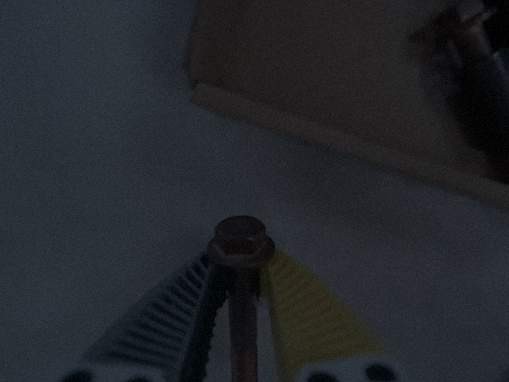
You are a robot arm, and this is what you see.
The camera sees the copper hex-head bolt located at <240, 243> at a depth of 11.5 cm.
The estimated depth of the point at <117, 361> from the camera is 7.9 cm.
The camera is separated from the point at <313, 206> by 15.5 cm.
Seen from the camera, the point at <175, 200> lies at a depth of 15.1 cm.
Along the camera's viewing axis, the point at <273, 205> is 15.4 cm out.
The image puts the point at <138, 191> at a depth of 15.0 cm.
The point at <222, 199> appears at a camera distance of 15.2 cm.
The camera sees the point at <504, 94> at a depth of 14.0 cm.
